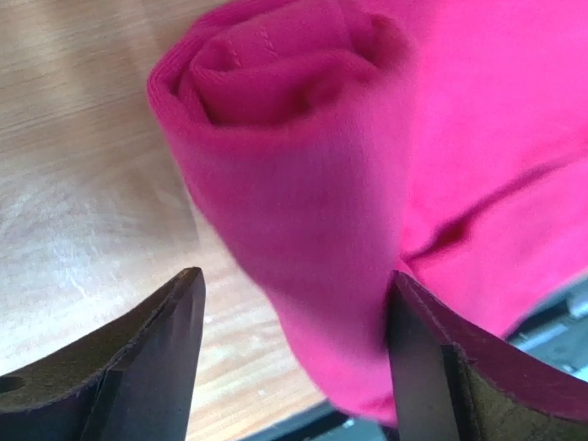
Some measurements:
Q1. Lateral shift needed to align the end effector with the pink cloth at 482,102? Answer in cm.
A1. 5.6 cm right.

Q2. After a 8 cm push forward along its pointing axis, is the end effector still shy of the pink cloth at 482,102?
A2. No.

